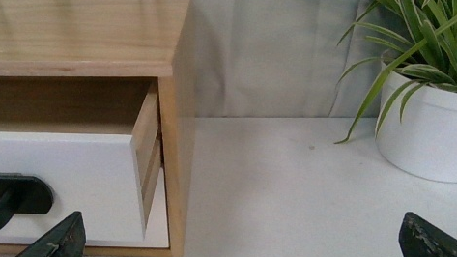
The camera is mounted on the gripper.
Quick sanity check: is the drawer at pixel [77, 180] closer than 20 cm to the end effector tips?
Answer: yes
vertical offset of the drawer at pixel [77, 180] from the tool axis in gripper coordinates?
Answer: down: 6.7 cm
